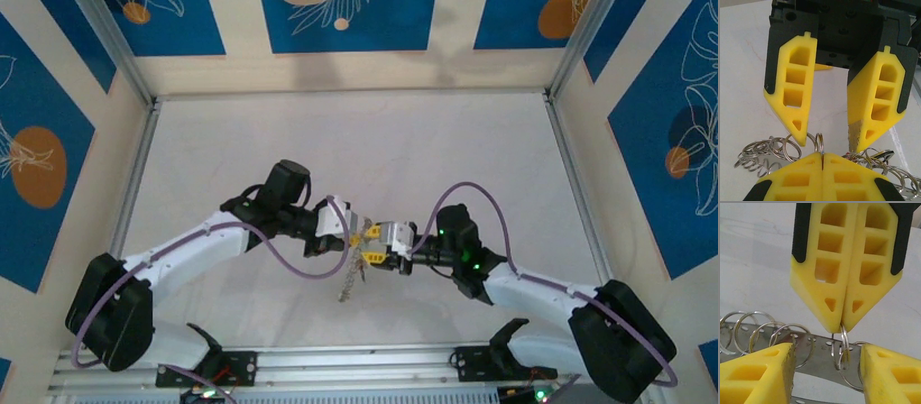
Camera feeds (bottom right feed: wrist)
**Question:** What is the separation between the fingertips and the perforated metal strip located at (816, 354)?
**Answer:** Estimated at 12 mm.

